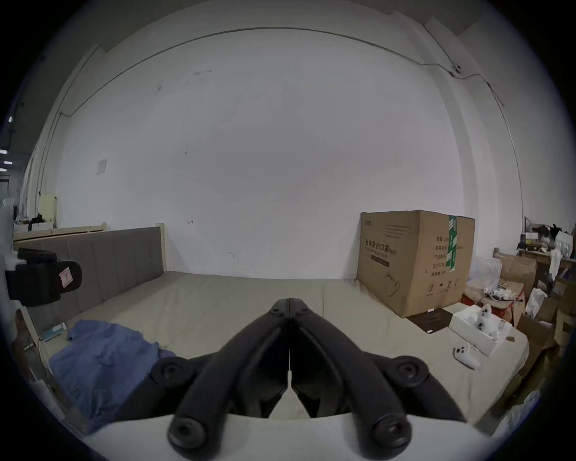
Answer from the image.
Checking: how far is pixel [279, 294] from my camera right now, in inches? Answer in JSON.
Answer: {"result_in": 35.8}
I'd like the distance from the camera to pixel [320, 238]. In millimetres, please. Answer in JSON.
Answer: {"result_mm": 1177}
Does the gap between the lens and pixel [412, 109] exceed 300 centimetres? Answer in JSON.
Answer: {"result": false}
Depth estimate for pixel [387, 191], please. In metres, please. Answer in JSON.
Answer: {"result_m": 1.159}
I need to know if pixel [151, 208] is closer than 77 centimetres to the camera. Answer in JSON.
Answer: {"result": false}
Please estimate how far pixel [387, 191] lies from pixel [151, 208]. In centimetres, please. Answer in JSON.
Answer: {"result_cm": 190.0}
